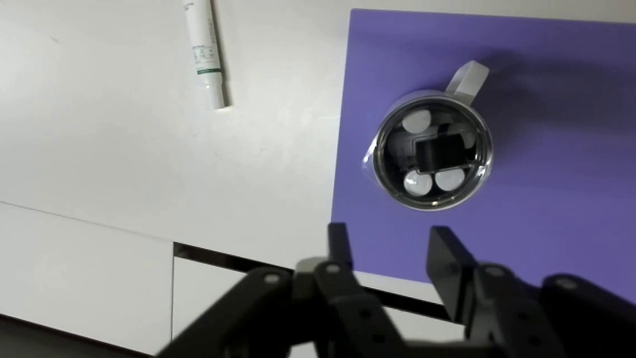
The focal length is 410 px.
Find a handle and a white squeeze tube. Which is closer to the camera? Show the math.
Handle: at (469, 78), depth ≈ 29.5 cm
White squeeze tube: at (204, 58), depth ≈ 39.0 cm
Compare the depths: 29.5 < 39.0
Closer: handle
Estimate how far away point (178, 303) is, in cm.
51.4
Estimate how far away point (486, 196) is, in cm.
39.5
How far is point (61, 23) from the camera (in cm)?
42.9
